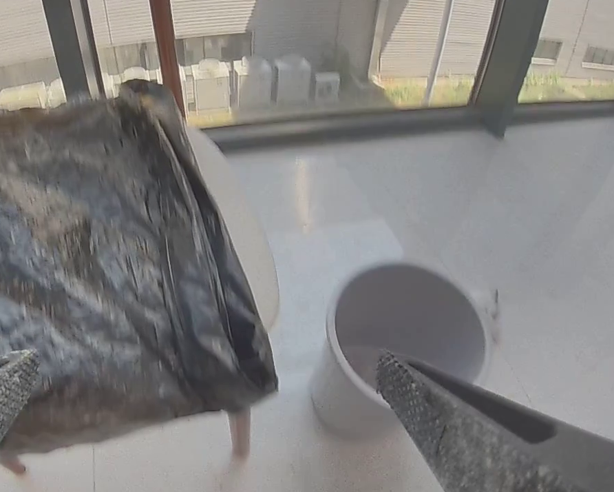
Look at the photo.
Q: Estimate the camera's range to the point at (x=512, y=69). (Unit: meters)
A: 1.101 m
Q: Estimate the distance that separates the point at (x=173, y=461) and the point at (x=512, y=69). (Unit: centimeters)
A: 141.7 cm
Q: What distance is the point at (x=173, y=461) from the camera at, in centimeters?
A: 48.3 cm
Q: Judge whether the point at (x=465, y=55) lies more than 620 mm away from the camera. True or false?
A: true
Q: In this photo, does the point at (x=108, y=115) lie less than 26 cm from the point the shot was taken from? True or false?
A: false
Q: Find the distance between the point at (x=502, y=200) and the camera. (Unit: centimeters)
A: 103.6 cm
